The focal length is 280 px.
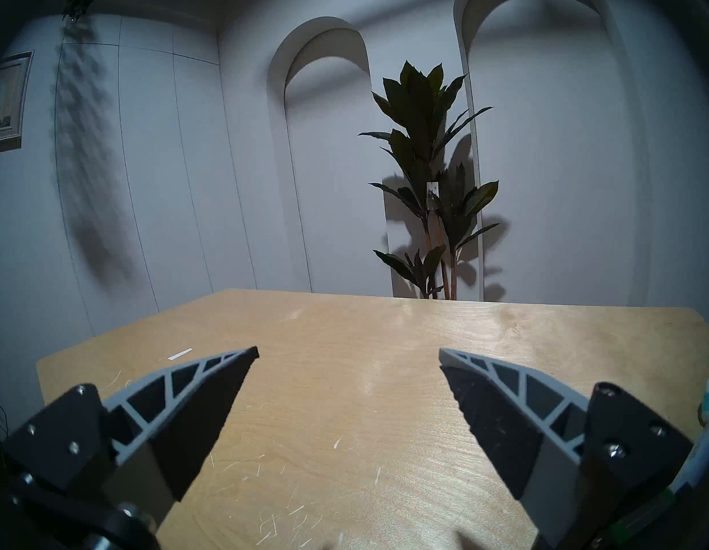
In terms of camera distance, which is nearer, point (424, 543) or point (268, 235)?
point (424, 543)

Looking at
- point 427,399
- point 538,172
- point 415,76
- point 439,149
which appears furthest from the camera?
point 538,172

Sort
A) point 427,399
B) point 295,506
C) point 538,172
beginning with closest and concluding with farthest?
point 295,506, point 427,399, point 538,172

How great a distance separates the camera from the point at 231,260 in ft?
6.90

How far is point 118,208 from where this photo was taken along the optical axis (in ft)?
4.55

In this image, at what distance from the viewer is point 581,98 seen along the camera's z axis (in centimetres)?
111.1

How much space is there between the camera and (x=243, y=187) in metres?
2.09

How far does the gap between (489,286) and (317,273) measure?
125.1 cm

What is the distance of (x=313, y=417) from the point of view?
0.945 feet

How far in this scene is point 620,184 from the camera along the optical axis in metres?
1.12

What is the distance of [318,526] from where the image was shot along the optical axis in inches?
6.70

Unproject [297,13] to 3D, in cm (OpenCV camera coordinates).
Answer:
(-36.3, -167.7, 151.9)

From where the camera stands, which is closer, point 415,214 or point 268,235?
point 415,214

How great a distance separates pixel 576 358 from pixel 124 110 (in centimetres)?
221.3

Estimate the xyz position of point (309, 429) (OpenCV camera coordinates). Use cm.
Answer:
(-4.6, 15.6, 27.2)

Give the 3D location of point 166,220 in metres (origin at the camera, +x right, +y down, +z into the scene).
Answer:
(-1.193, -0.345, 1.651)

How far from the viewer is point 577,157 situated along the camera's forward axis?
1201 millimetres

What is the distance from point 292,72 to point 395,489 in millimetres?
2389

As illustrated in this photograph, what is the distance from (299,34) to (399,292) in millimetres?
1819

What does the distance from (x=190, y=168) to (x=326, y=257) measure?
3.728ft

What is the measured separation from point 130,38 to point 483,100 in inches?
85.06

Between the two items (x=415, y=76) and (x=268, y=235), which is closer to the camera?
(x=415, y=76)

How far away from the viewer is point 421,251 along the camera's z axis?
5.057 feet
